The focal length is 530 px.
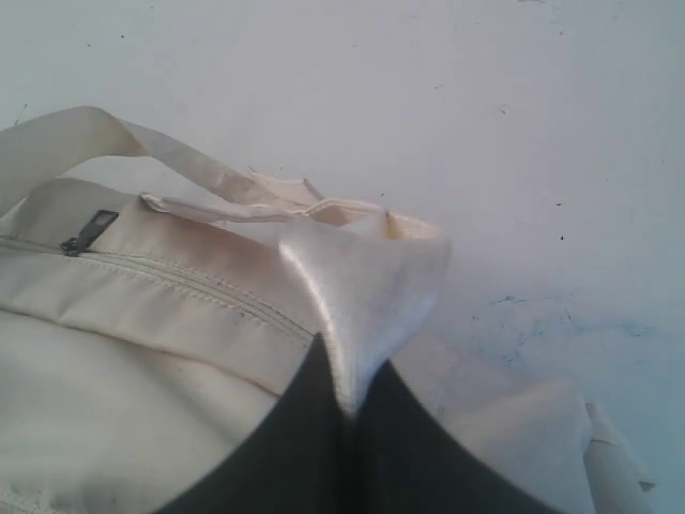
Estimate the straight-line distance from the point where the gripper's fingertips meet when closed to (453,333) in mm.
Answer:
216

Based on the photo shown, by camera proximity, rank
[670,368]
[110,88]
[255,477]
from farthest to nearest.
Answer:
[110,88] → [670,368] → [255,477]

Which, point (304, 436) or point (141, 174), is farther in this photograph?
point (141, 174)

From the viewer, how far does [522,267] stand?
33.2 cm

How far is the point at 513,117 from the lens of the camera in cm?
36.5

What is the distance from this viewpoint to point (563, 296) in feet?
1.06

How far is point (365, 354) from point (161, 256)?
210 millimetres

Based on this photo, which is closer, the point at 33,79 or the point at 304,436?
the point at 304,436

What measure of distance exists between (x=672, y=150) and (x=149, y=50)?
0.38 meters

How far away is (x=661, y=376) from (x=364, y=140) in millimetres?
232

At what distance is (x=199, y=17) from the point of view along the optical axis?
0.42 meters

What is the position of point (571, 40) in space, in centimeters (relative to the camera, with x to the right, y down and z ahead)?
(16.4, -13.8, 38.0)

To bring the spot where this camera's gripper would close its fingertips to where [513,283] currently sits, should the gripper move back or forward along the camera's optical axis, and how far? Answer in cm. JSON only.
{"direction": "forward", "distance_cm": 20.9}

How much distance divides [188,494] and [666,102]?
396 millimetres

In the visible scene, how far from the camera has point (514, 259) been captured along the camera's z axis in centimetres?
33.4

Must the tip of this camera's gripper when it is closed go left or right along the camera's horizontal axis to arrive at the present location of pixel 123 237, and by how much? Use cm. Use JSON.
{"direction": "left", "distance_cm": 12.1}

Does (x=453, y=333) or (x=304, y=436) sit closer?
(x=304, y=436)

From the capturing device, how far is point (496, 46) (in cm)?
38.5

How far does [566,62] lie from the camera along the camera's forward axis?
1.230ft

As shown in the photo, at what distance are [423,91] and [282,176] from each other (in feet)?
0.39

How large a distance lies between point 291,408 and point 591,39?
0.39m

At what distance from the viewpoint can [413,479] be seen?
6.6cm

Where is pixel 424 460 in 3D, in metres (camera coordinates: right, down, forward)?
(0.011, 0.030, 0.071)

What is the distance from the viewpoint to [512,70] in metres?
0.38

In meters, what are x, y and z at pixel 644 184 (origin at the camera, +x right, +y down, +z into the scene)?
(0.194, -0.031, 0.341)

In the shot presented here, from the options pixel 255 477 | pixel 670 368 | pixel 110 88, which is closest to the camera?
pixel 255 477

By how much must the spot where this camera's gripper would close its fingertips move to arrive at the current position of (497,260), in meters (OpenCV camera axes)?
(0.097, -0.017, 0.215)
